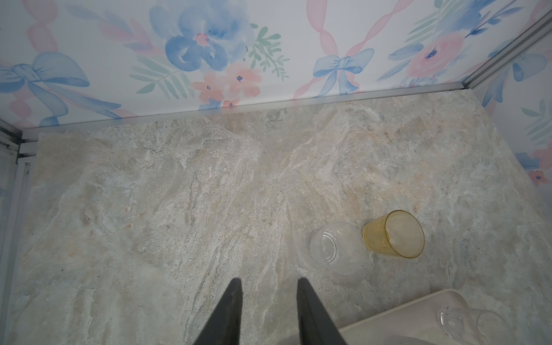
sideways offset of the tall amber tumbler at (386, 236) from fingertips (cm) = right by 18.4
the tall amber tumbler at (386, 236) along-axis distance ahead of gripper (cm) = 17.4
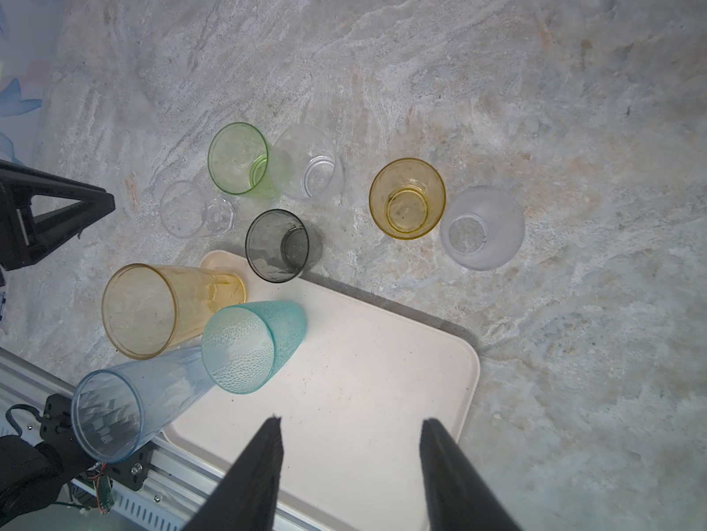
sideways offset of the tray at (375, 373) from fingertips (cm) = right by 2.3
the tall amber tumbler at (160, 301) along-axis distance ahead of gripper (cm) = 17.0
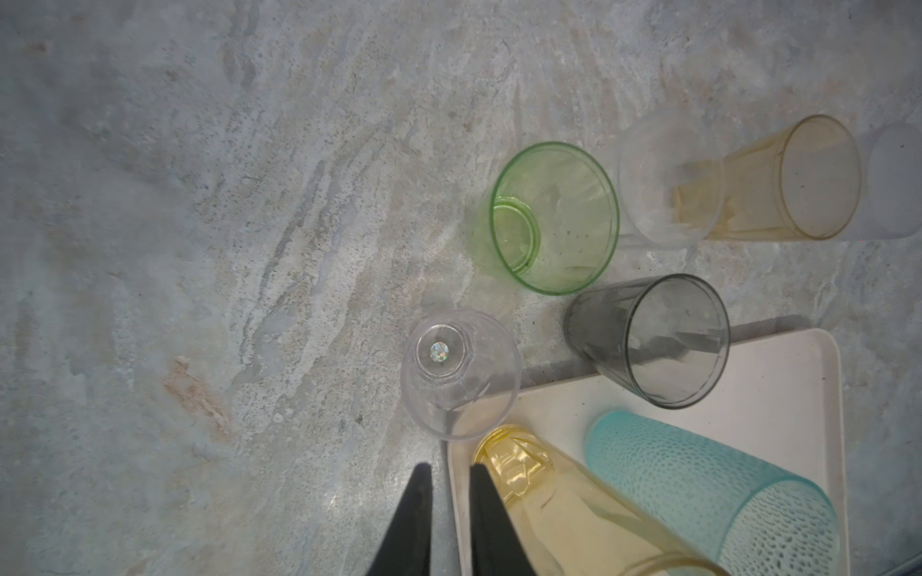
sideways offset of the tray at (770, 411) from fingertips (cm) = right by 29.1
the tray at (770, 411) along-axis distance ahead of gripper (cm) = 15.7
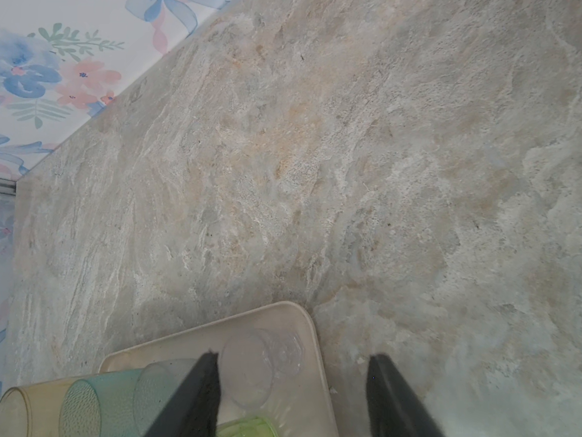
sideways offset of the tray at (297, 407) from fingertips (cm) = left by 0.3
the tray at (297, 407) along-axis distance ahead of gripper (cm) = 16.0
